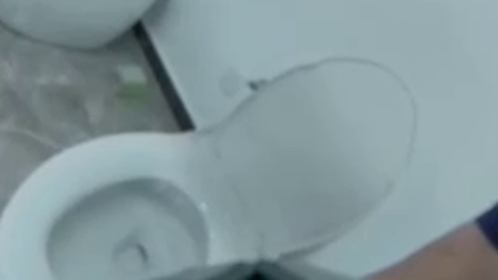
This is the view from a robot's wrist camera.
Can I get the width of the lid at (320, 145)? 16.8 inches
